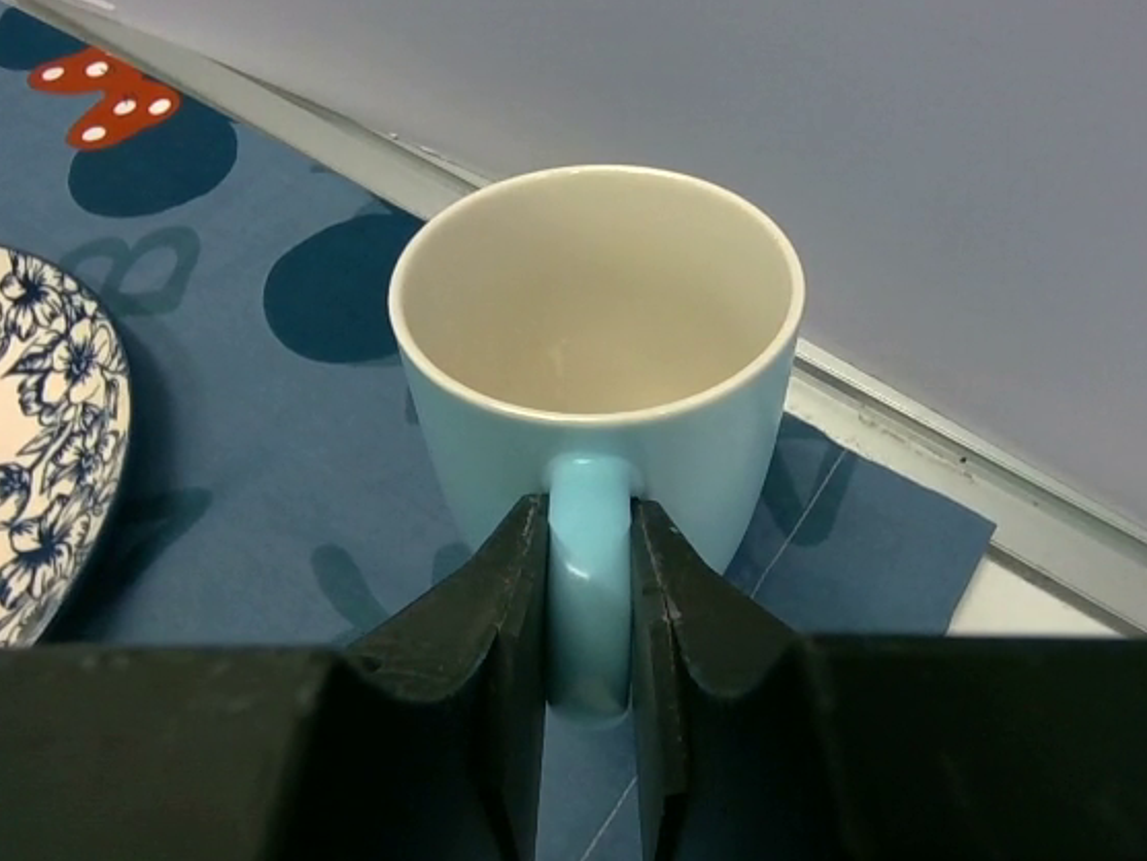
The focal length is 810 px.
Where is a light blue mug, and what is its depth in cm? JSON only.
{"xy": [598, 320], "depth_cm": 19.9}
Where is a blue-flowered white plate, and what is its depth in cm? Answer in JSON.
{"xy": [33, 398], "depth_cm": 26.7}
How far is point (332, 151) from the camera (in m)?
0.346
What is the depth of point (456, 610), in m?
0.090
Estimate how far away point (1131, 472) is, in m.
0.229
